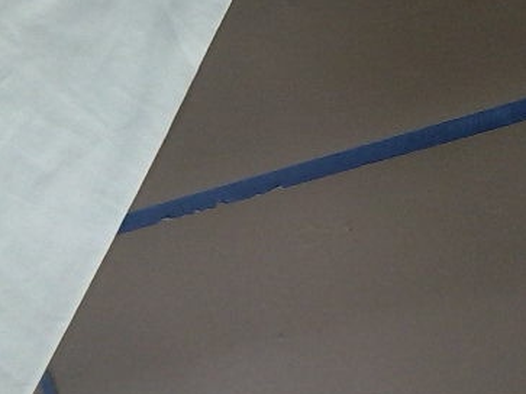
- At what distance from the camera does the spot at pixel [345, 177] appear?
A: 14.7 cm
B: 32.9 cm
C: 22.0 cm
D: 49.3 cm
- B
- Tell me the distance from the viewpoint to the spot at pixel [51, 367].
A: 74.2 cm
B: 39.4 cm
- B
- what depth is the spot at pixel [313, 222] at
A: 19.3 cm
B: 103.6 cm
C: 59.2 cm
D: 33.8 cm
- D
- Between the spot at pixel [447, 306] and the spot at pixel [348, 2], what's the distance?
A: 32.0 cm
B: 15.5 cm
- B
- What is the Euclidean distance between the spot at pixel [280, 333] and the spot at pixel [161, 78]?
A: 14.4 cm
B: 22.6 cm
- A
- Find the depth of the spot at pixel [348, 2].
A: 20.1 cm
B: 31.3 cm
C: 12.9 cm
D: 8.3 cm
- B
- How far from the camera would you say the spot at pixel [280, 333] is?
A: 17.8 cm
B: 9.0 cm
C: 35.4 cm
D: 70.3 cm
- C
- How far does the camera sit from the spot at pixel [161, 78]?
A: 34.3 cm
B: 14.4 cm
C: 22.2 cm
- A
